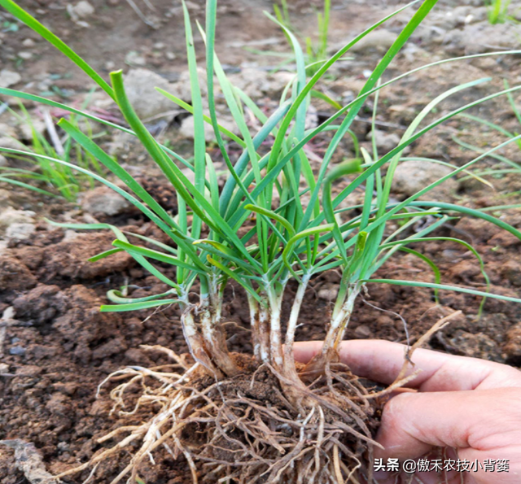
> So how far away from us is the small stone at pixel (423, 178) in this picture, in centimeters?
about 68.7 centimeters
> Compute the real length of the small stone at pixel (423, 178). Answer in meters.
about 0.075 meters
